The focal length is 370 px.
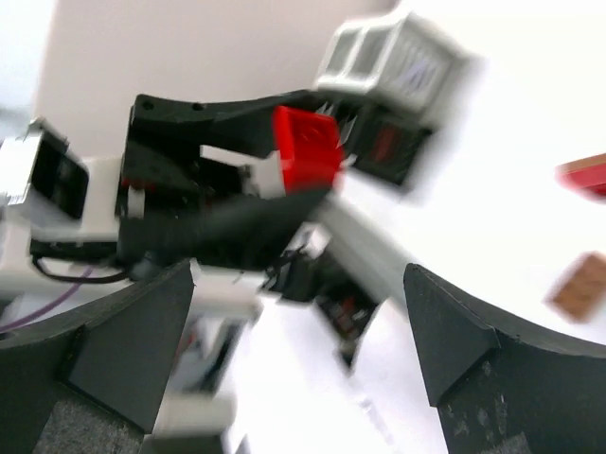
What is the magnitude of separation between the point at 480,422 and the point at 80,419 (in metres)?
0.087

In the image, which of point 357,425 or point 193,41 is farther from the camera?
point 193,41

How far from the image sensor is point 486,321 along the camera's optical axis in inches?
3.42

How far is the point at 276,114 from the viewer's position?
0.763 feet

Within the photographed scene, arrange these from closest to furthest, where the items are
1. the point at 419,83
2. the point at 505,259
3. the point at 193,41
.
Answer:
1. the point at 505,259
2. the point at 419,83
3. the point at 193,41

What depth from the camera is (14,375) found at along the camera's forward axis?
0.062 m

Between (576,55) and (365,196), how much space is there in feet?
1.170

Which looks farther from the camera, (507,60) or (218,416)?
(218,416)

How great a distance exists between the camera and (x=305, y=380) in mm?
694

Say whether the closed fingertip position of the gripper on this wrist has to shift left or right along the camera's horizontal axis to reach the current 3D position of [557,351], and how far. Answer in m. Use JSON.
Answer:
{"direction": "right", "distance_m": 0.048}

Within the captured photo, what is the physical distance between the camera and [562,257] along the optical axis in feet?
1.189

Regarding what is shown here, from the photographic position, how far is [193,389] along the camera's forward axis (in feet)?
3.514

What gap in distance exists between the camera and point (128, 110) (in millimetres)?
690

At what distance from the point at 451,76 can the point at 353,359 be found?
461 millimetres

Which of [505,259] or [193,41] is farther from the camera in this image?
[193,41]

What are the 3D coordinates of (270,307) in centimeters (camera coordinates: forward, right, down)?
(89.3, -9.8, 20.1)

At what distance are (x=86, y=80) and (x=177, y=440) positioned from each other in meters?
0.791

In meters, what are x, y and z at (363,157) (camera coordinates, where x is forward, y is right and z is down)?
(0.530, 0.074, -0.095)

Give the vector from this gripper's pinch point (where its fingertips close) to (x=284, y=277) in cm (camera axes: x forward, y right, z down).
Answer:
(40.9, -3.4, 6.1)

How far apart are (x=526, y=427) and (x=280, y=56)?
0.785 m

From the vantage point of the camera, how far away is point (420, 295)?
0.127 m

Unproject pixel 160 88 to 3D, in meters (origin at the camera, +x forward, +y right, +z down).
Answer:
(0.696, -0.284, -0.257)

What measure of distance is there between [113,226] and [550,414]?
0.833ft

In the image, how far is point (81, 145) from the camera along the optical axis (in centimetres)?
68.5

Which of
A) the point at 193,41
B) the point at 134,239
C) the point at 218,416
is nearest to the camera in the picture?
the point at 134,239

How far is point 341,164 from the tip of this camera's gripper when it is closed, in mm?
89

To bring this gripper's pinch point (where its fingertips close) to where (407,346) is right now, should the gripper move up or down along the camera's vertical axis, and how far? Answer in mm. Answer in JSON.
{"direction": "down", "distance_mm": 145}
